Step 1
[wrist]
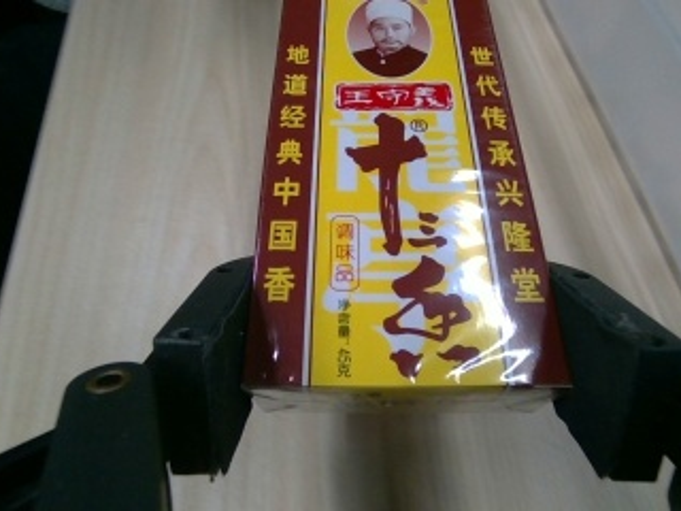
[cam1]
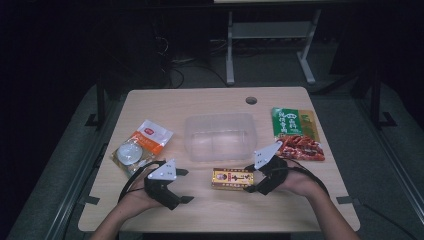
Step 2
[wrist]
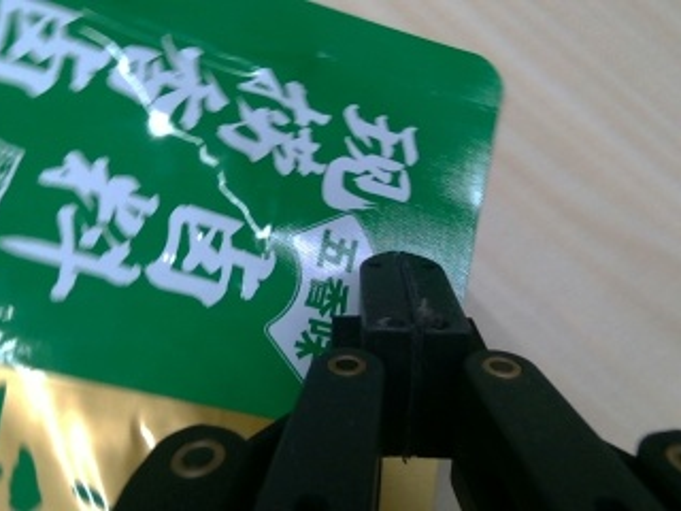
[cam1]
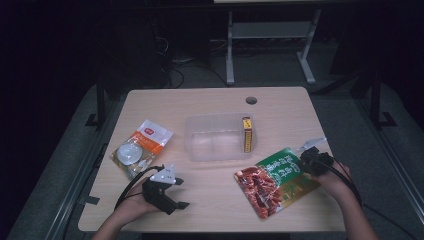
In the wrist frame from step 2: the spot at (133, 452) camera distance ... 117 mm
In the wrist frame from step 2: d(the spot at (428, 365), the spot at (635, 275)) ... 111 mm
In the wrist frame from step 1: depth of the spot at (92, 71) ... 195 mm
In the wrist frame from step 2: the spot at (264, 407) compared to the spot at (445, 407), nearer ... the spot at (445, 407)
